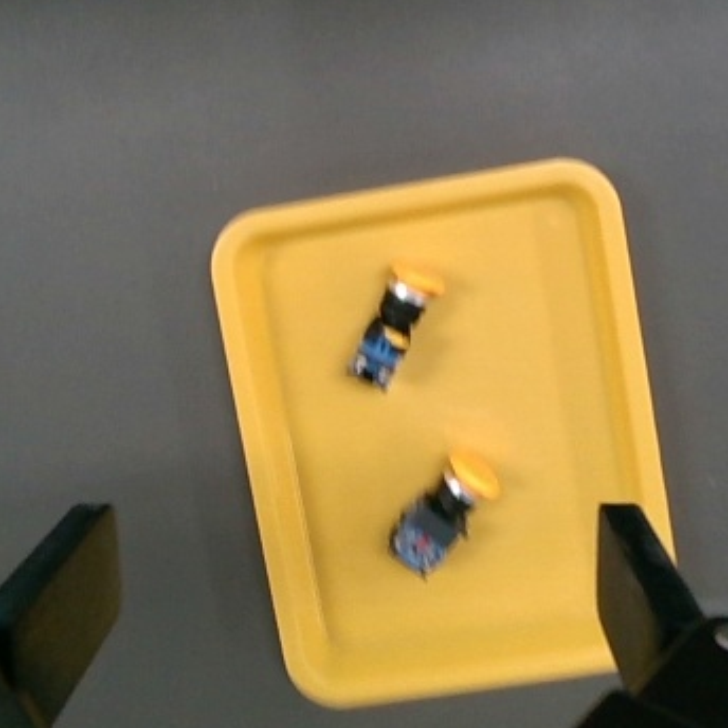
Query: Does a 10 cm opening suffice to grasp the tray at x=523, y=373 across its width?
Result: No
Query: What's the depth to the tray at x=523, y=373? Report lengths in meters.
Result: 0.552 m
